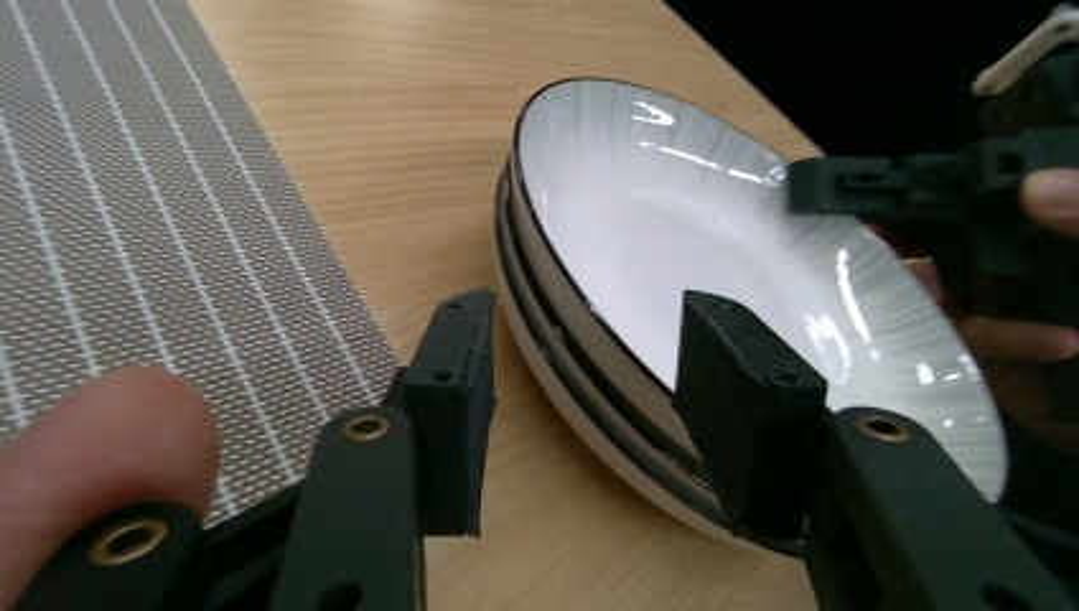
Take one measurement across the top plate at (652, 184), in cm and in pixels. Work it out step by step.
Real size ≈ 18.6 cm
Edges: (524, 113), (999, 493)
Apparent size = √((999 - 524)² + (493 - 113)²) = 608 px
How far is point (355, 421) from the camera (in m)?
0.07
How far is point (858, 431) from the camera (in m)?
0.07
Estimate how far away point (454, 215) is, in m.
0.20
